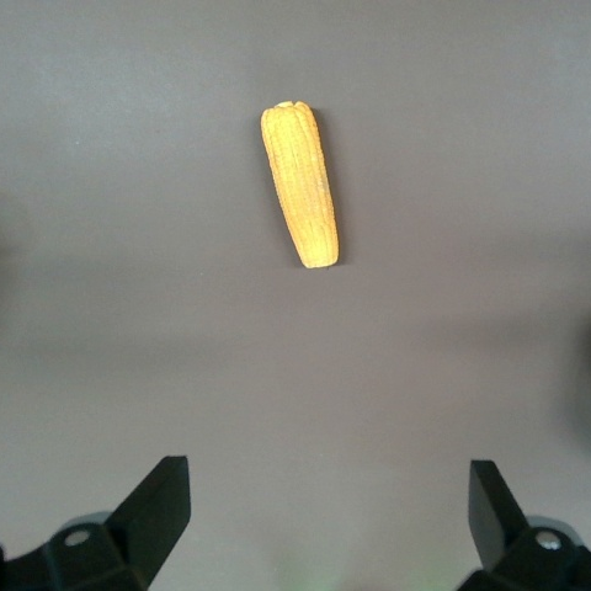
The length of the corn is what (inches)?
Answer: 6.0 inches
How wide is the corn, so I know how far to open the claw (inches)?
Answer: 1.9 inches
